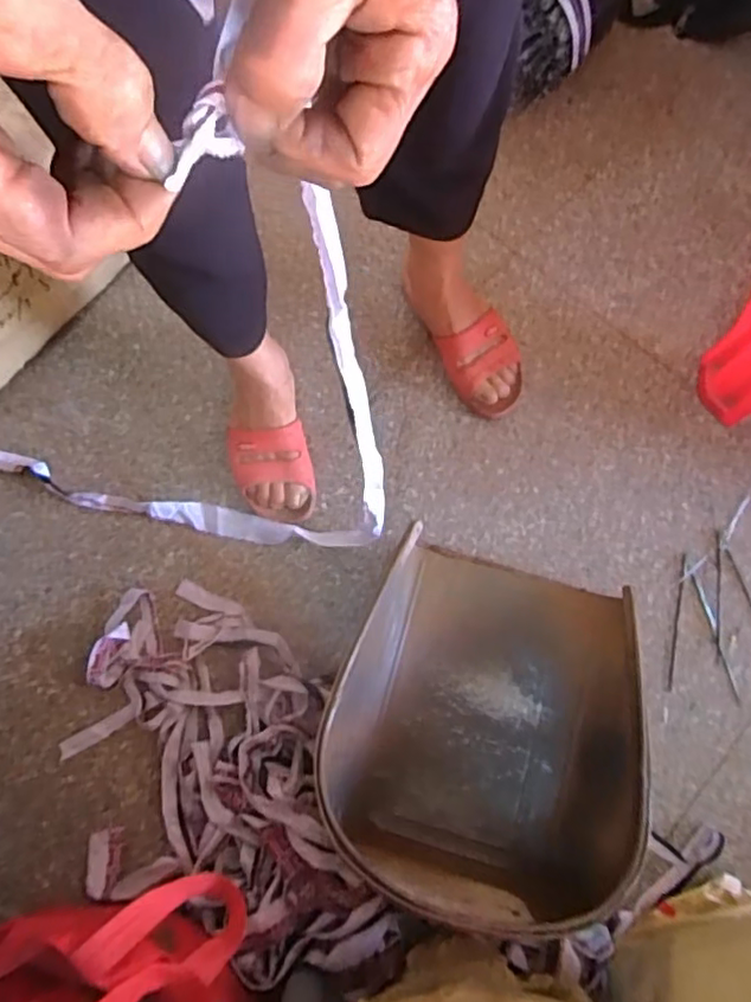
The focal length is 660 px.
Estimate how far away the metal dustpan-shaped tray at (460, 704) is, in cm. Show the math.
Endpoints: (484, 561), (484, 934)
Real size: about 40.3 cm
Apparent size = 934 - 561 = 373 px
Distance from the camera = focal length * real size / apparent size = 660 * 40.3 / 373 = 71.3 cm
